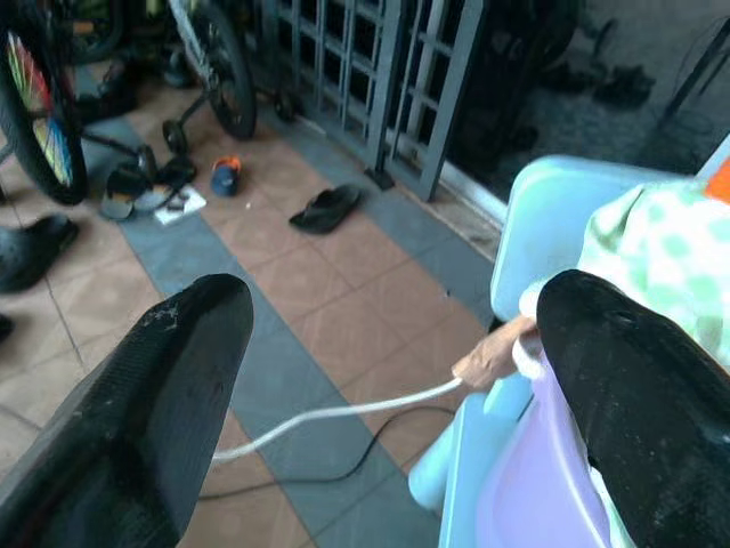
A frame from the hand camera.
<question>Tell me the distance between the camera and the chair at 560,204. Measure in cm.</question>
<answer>41.3 centimeters</answer>
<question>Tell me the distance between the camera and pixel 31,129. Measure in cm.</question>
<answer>93.8 centimeters</answer>
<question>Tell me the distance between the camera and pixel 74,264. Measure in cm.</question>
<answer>107.6 centimeters</answer>
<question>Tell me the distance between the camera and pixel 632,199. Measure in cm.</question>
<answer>30.2 centimeters</answer>
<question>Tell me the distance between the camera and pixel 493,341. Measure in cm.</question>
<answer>42.2 centimeters</answer>
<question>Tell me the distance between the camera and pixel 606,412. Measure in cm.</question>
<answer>7.6 centimeters</answer>
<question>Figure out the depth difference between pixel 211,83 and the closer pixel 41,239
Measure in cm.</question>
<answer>28.0 centimeters</answer>
